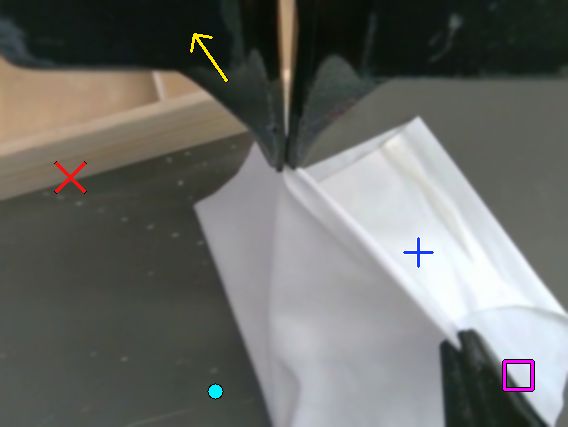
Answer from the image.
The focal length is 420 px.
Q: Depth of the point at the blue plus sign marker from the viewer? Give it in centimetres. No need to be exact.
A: 25 cm
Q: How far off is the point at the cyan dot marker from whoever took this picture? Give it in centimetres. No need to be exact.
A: 22 cm
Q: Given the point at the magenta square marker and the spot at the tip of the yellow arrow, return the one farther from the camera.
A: The point at the magenta square marker
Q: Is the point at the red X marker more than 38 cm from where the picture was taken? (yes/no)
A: No
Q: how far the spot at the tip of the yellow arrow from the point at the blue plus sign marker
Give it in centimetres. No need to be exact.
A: 24 cm
